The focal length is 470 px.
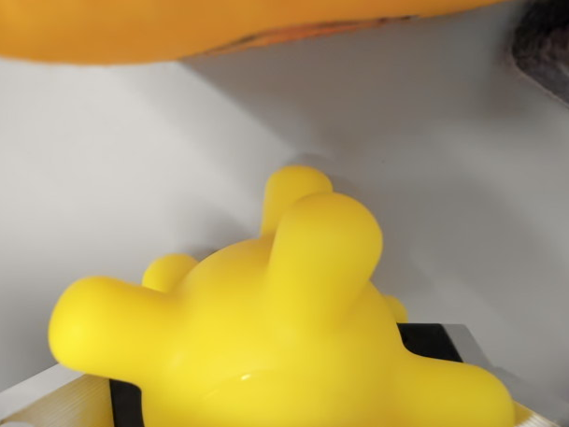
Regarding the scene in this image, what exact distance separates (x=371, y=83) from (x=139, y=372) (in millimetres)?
76

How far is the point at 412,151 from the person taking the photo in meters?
0.111

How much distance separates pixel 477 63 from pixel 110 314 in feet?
0.298

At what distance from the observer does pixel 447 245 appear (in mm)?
118

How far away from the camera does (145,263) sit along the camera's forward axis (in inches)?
4.70

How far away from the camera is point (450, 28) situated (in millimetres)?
103

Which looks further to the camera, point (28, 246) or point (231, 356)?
point (28, 246)

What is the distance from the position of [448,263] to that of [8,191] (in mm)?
108

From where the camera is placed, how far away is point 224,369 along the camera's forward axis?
0.067 metres

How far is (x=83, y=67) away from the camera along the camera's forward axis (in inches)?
4.18

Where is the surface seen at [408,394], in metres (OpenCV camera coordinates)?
(0.019, 0.028, 0.074)

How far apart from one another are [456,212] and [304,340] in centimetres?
6.5

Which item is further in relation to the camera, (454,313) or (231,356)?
(454,313)

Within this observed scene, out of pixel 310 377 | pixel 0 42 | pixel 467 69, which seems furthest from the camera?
pixel 467 69

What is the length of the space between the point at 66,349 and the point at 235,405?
0.087 ft

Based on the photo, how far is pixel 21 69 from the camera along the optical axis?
106 millimetres

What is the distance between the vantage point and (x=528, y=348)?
0.125 m

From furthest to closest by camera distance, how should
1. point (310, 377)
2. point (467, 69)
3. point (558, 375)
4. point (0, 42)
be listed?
point (558, 375), point (467, 69), point (310, 377), point (0, 42)

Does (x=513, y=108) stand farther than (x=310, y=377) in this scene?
Yes

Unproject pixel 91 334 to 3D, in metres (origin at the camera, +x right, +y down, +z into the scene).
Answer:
(-0.028, 0.018, 0.070)

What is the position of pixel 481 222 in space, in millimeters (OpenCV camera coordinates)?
(48, 2, 116)

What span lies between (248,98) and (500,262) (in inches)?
2.91

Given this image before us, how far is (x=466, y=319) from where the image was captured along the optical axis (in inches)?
4.85
